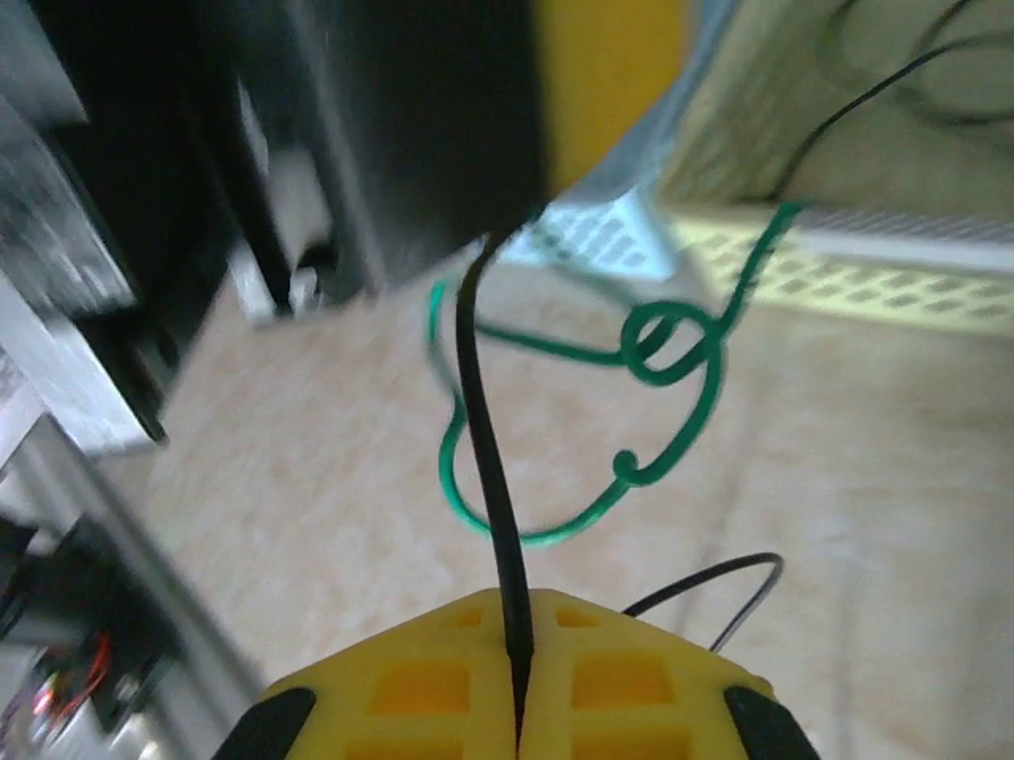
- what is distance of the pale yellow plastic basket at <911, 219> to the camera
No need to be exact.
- Looks like 8 inches.
